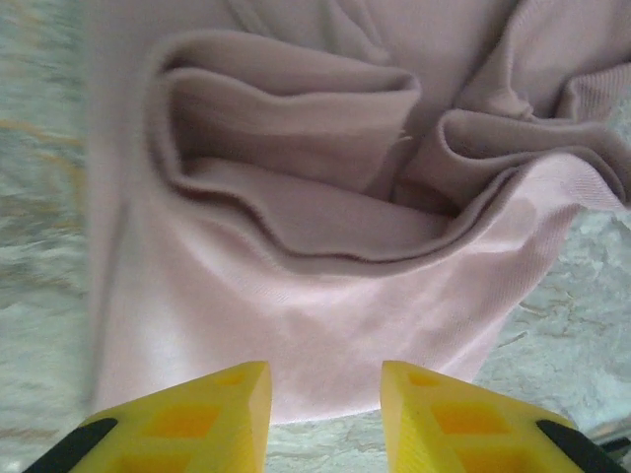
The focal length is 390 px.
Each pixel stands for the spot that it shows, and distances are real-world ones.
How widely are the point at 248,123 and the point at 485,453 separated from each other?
9.9 centimetres

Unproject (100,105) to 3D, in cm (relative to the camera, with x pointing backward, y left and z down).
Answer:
(-11.3, 6.5, -3.9)

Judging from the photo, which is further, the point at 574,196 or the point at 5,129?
the point at 574,196

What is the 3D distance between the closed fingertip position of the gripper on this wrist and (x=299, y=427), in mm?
156

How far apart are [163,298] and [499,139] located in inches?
5.36

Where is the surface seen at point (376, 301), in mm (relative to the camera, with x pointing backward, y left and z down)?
(-173, -25, 29)

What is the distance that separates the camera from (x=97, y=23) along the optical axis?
10.3 cm

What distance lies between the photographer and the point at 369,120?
0.397ft

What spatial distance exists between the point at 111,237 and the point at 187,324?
0.136ft

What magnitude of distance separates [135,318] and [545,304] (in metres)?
0.247

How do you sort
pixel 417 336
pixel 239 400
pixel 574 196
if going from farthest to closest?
pixel 417 336
pixel 574 196
pixel 239 400

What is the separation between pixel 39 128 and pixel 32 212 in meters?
0.027

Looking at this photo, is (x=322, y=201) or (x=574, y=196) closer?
(x=322, y=201)

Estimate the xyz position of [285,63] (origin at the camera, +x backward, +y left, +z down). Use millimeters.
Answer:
(-112, 10, -50)

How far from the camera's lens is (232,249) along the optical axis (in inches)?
4.99

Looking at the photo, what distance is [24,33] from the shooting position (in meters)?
0.099

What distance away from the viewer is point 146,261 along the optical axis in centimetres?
13.4

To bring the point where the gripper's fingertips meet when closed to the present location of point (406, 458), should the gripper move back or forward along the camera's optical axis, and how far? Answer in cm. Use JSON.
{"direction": "back", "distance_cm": 2.6}

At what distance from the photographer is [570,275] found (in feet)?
0.820

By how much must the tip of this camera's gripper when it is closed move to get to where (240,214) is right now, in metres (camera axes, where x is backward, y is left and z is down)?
(-0.023, 0.025, -0.042)

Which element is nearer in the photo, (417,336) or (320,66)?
(320,66)

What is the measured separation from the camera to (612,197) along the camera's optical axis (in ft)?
0.489

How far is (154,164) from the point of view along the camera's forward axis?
4.18 inches

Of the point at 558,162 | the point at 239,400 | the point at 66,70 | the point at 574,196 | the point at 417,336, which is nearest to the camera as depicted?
the point at 239,400

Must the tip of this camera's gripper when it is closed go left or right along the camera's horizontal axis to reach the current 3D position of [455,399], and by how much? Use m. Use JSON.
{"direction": "right", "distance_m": 0.023}

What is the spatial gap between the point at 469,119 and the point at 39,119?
0.449 feet

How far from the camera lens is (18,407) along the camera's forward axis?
0.154 m
